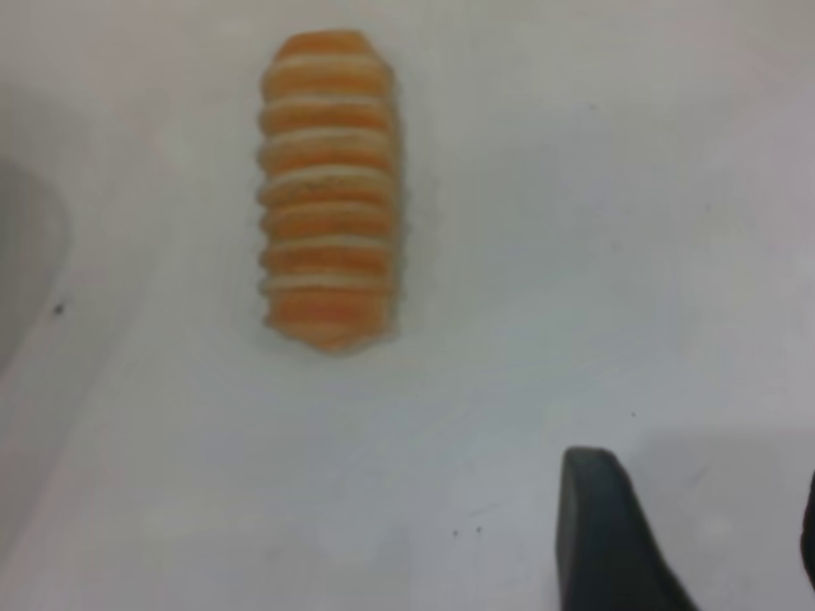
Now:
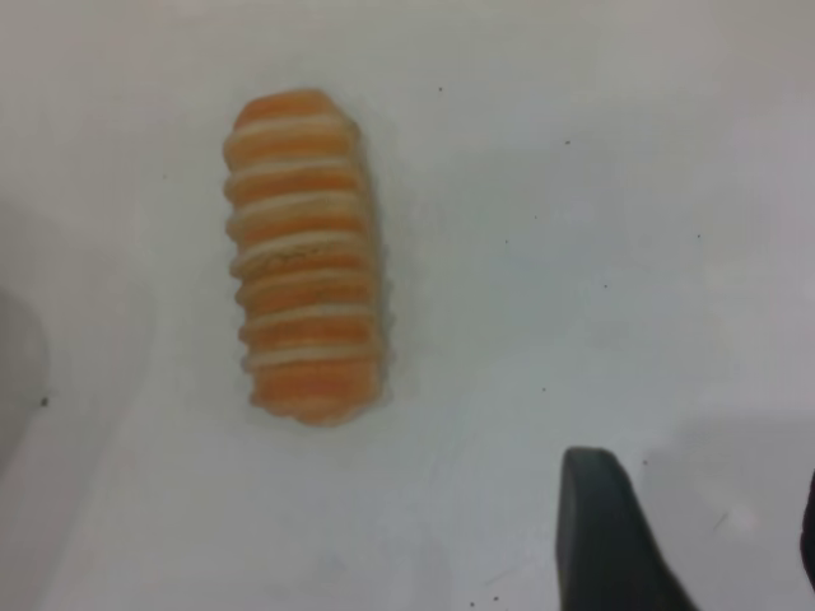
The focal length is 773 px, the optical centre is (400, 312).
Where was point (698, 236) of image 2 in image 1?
[708, 210]
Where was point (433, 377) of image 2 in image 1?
[440, 319]
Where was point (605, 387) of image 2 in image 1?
[602, 344]
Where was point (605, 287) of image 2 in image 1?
[614, 249]
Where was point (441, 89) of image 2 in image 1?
[477, 45]
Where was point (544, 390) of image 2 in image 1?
[544, 340]
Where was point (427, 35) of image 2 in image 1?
out of view
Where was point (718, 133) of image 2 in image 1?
[739, 114]
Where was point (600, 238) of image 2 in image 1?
[614, 203]
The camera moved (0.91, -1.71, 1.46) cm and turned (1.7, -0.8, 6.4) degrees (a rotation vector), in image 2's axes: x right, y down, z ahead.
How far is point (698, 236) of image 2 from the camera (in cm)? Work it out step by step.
Same point in image 1: (708, 210)
Lens distortion: small
Without the rotation = (708, 210) rotated by (-1.7, 0.8, -6.4) degrees = (707, 198)
Parallax in y = 198 - 236 = -38 px
Pixels from centre = 198 - 312 = -114 px
Depth = (focal length * move down - pixels from centre * move ahead) / parallax = (773 * (-1.71) - (-114) * 1.46) / (-38) = (-1321.83 - (-166.44)) / (-38) = -1155.39 / (-38) = 30.4 cm
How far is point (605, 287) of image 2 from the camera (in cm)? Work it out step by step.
Same point in image 1: (614, 249)
Lens distortion: small
Without the rotation = (614, 249) rotated by (-1.7, 0.8, -6.4) degrees = (618, 248)
Parallax in y = 248 - 287 = -39 px
Pixels from centre = 248 - 312 = -64 px
Depth = (focal length * move down - pixels from centre * move ahead) / parallax = (773 * (-1.71) - (-64) * 1.46) / (-39) = (-1321.83 - (-93.44)) / (-39) = -1228.39 / (-39) = 31.5 cm
